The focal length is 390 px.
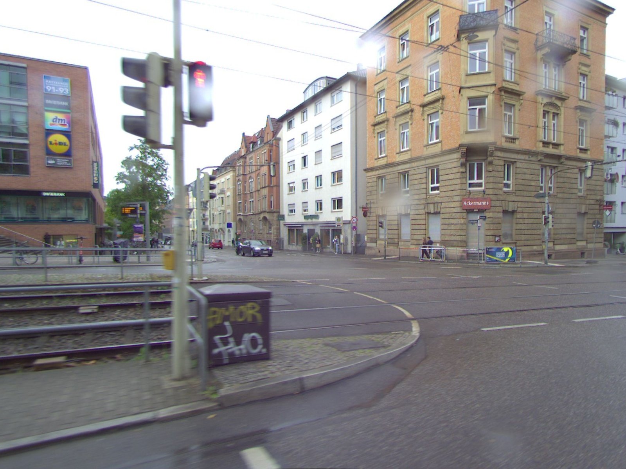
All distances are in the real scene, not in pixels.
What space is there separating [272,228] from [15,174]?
31509 millimetres

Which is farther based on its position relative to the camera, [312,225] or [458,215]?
[312,225]

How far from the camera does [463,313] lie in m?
8.00

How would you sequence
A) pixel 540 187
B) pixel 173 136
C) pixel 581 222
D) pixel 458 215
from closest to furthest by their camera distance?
pixel 173 136
pixel 458 215
pixel 540 187
pixel 581 222

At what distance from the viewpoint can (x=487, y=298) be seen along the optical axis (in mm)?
9832

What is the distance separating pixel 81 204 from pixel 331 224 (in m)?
25.4

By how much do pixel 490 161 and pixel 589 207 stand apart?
12446mm

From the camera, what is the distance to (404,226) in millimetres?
32057

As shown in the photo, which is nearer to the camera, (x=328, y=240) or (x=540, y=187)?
(x=540, y=187)

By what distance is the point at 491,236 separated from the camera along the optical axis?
1025 inches

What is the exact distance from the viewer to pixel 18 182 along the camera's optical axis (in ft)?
114

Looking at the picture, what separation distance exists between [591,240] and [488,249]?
14.4m

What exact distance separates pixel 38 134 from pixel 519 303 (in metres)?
40.8

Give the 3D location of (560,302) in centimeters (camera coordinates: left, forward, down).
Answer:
(-610, 938, 160)

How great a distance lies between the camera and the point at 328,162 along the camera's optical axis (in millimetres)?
42725

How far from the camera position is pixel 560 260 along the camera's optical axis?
26.3 meters

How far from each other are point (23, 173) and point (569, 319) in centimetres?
4169

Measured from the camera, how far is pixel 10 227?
35.8m

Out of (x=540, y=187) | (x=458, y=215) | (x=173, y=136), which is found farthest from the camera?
(x=540, y=187)

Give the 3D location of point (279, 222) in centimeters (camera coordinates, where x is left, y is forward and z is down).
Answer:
(497, 5741, -172)

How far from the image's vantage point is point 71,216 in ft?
126

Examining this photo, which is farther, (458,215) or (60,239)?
(60,239)

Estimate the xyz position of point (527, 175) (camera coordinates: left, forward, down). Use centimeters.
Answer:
(-1557, 2766, -412)
